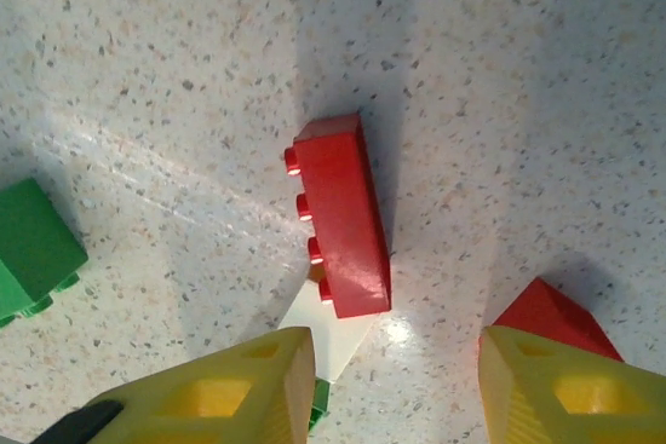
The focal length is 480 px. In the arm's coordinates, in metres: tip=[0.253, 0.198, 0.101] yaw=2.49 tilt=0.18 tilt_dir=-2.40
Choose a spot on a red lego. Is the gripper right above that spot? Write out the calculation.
Red lego: at (329, 156)
Going straight down, the gripper lands at: (386, 198)
Offset right in the picture ≈ -0.017 m
Offset up in the picture ≈ 0.024 m
Picture right, in the arm's axes = (cos(yaw), sin(yaw)) = (cos(2.49), sin(2.49)) = (-0.795, 0.606)
Picture up, in the arm's axes = (-sin(yaw), cos(yaw)) = (-0.606, -0.795)
Move = offset right · picture right + offset up · picture up = -0.017 · (-0.795, 0.606) + 0.024 · (-0.606, -0.795) = (-0.001, -0.029) m
Target = tip + move = (0.253, 0.198) + (-0.001, -0.029) = (0.252, 0.169) m
Length of the move = √((-0.001)² + (-0.029)²) = 0.029 m
Lined up (within 0.02 m)? 0.029 ≥ 0.02, so no
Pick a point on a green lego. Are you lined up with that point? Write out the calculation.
Green lego: at (41, 254)
Going straight down, the gripper lands at: (386, 198)
Offset right in the picture ≈ -0.124 m
Offset up in the picture ≈ -0.013 m
Picture right, in the arm's axes = (cos(yaw), sin(yaw)) = (cos(2.49), sin(2.49)) = (-0.795, 0.606)
Picture up, in the arm's axes = (-sin(yaw), cos(yaw)) = (-0.606, -0.795)
Move = offset right · picture right + offset up · picture up = -0.124 · (-0.795, 0.606) + (-0.013) · (-0.606, -0.795) = (0.106, -0.065) m
Target = tip + move = (0.253, 0.198) + (0.106, -0.065) = (0.359, 0.133) m
Length of the move = √(0.106² + (-0.065)²) = 0.124 m
Lined up (within 0.02 m)? 0.124 ≥ 0.02, so no
